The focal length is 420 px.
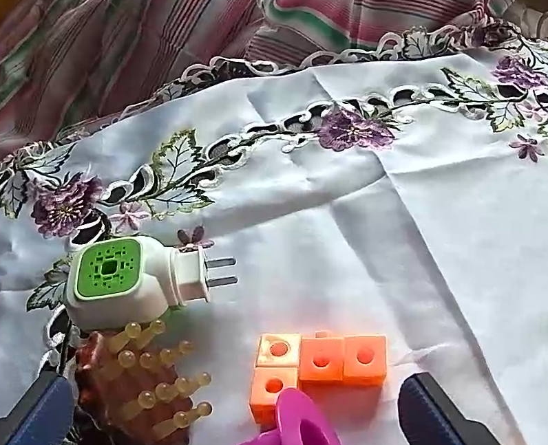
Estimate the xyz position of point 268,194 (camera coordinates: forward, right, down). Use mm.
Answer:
(282, -4, -18)

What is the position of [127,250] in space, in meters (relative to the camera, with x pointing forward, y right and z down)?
(0.213, -0.077, 0.014)

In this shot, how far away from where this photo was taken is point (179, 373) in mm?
204

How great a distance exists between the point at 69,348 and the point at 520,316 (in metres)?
0.255

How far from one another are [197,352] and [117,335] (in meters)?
0.055

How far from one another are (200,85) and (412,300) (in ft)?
0.954

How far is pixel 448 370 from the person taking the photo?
0.186 m

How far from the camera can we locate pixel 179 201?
288 millimetres

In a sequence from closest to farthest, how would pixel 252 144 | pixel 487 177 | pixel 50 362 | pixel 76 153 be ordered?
pixel 50 362
pixel 487 177
pixel 252 144
pixel 76 153

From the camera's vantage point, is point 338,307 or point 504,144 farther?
point 504,144

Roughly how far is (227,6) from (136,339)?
376mm

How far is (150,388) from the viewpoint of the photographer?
0.157 meters

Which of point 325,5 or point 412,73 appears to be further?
point 325,5

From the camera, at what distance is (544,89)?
0.340m

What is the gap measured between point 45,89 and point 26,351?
0.412 m

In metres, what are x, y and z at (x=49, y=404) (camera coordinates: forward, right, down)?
(0.090, -0.057, 0.046)

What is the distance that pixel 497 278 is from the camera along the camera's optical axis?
217 mm

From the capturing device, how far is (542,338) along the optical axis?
0.187m

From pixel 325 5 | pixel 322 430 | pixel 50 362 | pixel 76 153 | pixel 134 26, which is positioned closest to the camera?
pixel 322 430

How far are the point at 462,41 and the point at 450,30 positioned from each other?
0.018m

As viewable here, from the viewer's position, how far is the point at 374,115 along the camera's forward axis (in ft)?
1.081

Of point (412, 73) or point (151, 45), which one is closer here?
point (412, 73)

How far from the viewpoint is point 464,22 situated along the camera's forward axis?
15.45 inches
